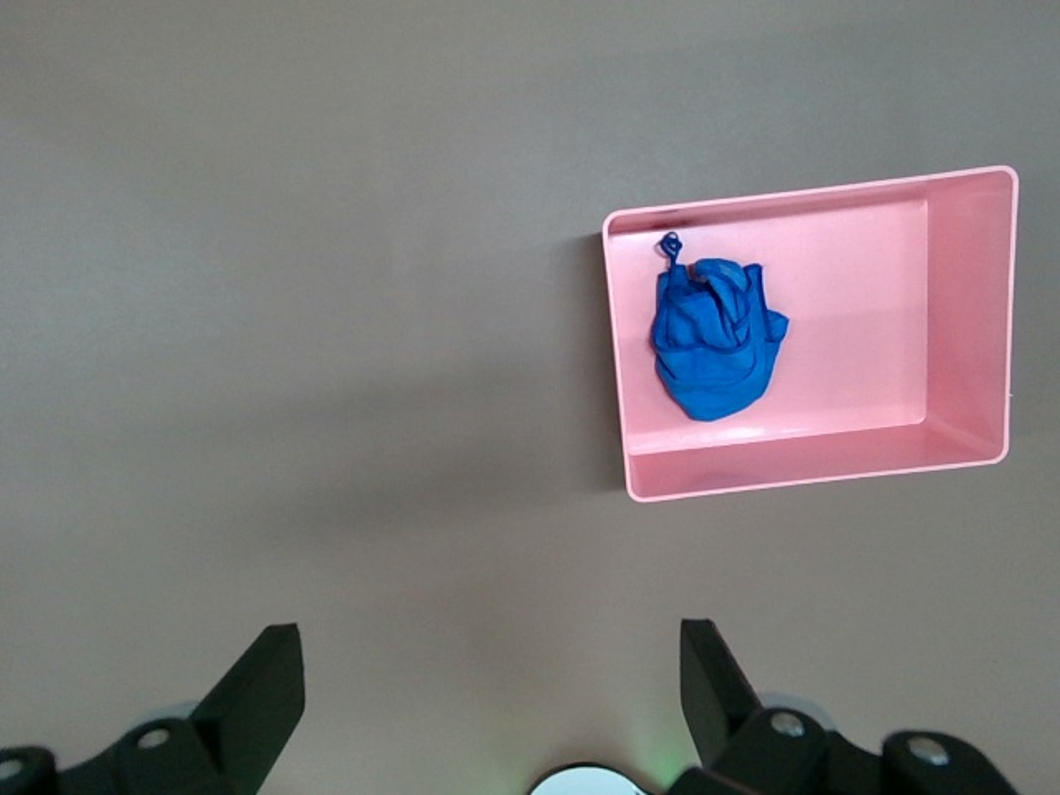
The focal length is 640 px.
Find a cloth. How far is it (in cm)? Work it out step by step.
Pixel: (716, 332)
Edge pixels: (710, 419), (726, 261)
Span in pixels = sqrt((726 - 710)^2 + (419 - 261)^2) = 159 px
Actual span: about 15.0 cm
Distance = focal length * actual span / span in pixels = 640 * 15.0 / 159 = 60.4 cm
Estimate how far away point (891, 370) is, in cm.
61.9
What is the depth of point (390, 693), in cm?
70.2
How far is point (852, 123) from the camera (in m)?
0.573
